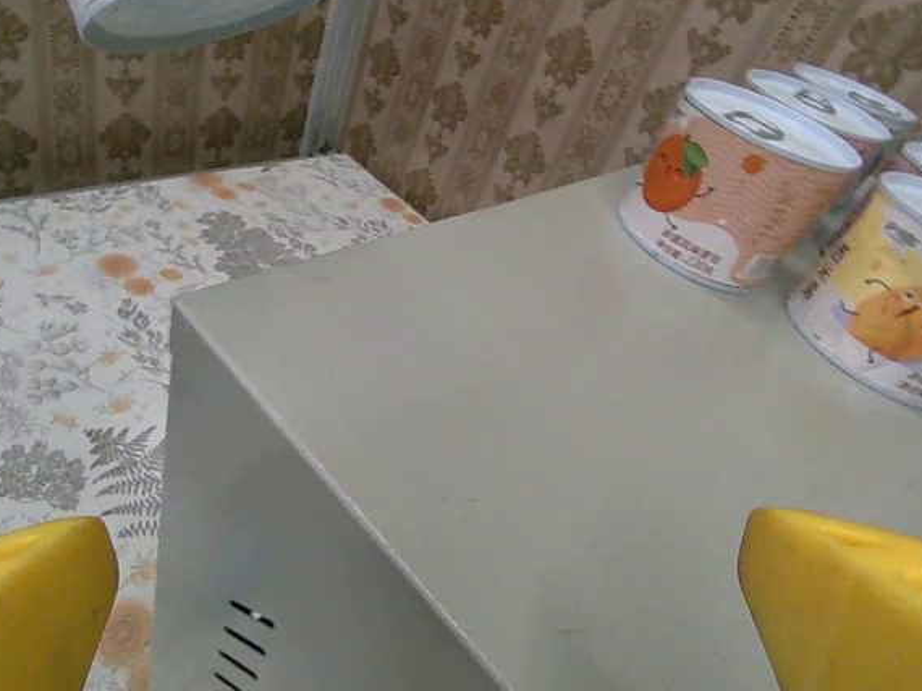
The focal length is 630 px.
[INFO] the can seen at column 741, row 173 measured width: 7 cm
